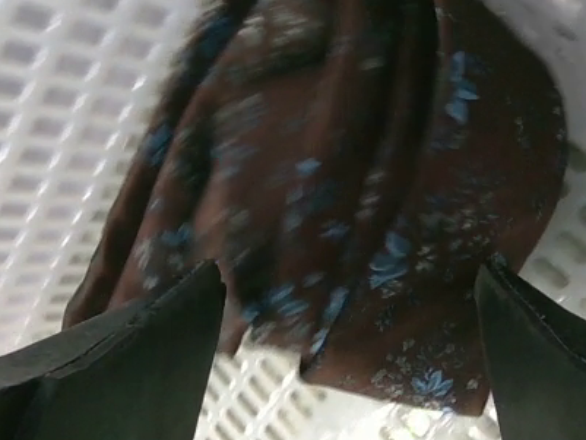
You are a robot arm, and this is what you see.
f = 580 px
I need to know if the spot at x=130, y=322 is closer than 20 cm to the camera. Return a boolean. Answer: True
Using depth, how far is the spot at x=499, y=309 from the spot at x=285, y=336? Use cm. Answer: 5.1 cm
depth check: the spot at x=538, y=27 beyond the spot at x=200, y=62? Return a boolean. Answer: False
